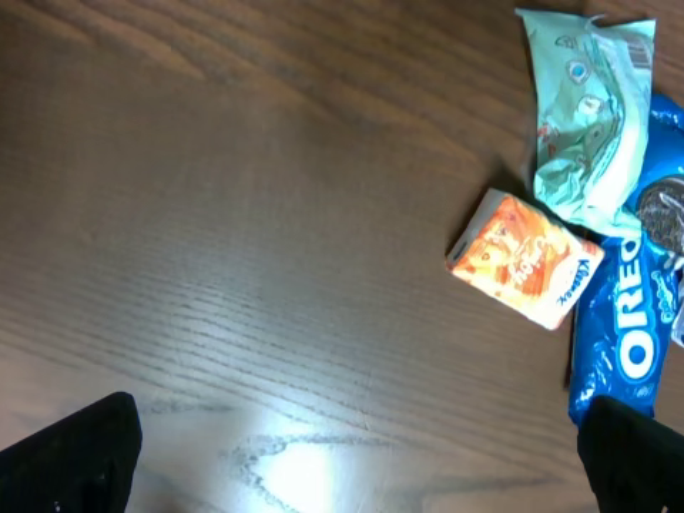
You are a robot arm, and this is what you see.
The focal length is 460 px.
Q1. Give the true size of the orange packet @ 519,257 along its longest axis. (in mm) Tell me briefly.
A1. At full length, the orange packet @ 519,257 measures close to 72 mm.

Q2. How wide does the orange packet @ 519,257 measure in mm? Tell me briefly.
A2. The orange packet @ 519,257 is approximately 51 mm in width.

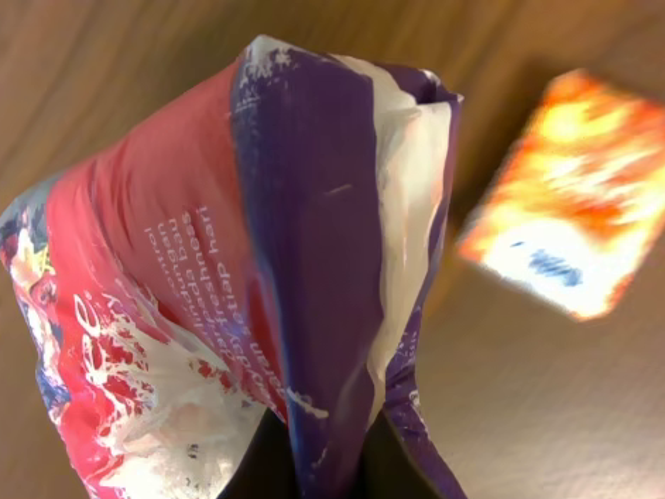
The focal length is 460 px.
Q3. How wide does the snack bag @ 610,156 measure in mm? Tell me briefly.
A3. The snack bag @ 610,156 is approximately 55 mm in width.

